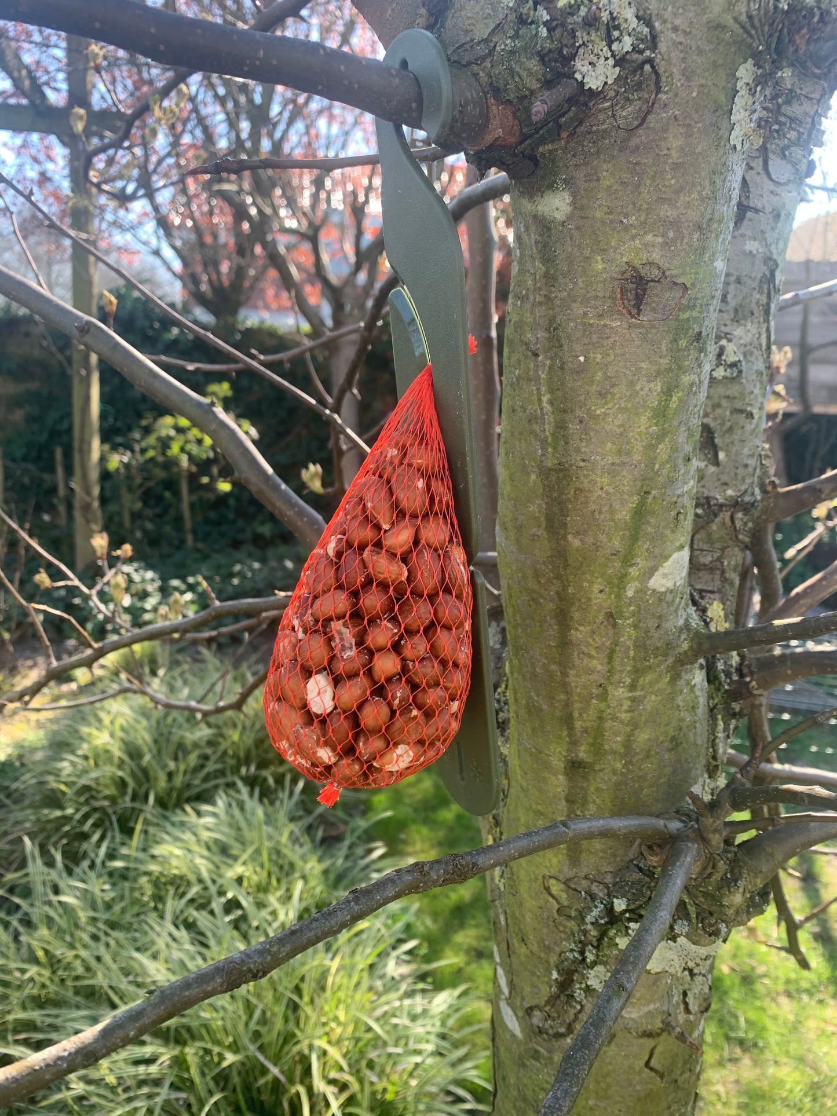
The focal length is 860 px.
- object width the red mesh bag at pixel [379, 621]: 7.0 cm
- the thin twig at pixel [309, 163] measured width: 0.5 cm
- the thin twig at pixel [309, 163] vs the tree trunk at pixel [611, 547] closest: the tree trunk
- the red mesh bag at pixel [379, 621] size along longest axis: 17.4 cm
